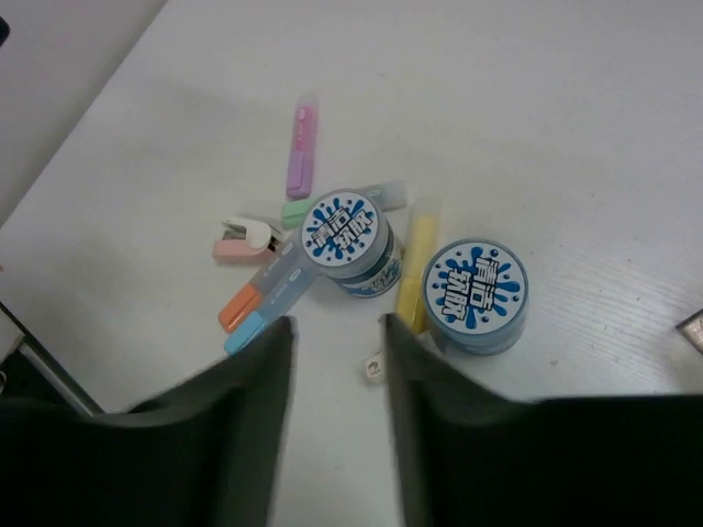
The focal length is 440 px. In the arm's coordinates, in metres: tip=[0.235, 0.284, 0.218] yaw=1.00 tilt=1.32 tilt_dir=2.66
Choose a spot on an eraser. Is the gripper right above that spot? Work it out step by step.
Eraser: pixel (374, 366)
Spot straight below the gripper: (441, 396)
Offset right in the image: about -0.049 m
Offset up in the image: about 0.025 m
Image right, in the arm's axes = (cos(yaw), sin(yaw)) = (cos(1.00), sin(1.00)) = (0.540, 0.841)
Image up, in the arm's axes = (-sin(yaw), cos(yaw)) = (-0.841, 0.540)
Move = offset right * image right + offset up * image up = -0.049 * (0.540, 0.841) + 0.025 * (-0.841, 0.540) = (-0.047, -0.028) m
Target = tip + move = (0.235, 0.284) + (-0.047, -0.028) = (0.188, 0.256) m
Length of the move = sqrt((-0.047)^2 + (-0.028)^2) = 0.055 m
Lined up (within 0.02 m)? 0.055 >= 0.02, so no
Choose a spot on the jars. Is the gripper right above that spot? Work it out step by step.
Jars: pixel (346, 235)
Spot straight below the gripper: (441, 396)
Offset right in the image: about -0.043 m
Offset up in the image: about 0.102 m
Image right, in the arm's axes = (cos(yaw), sin(yaw)) = (cos(1.00), sin(1.00)) = (0.540, 0.841)
Image up, in the arm's axes = (-sin(yaw), cos(yaw)) = (-0.841, 0.540)
Move = offset right * image right + offset up * image up = -0.043 * (0.540, 0.841) + 0.102 * (-0.841, 0.540) = (-0.109, 0.019) m
Target = tip + move = (0.235, 0.284) + (-0.109, 0.019) = (0.126, 0.303) m
Length of the move = sqrt((-0.109)^2 + 0.019^2) = 0.111 m
Lined up (within 0.02 m)? 0.111 >= 0.02, so no
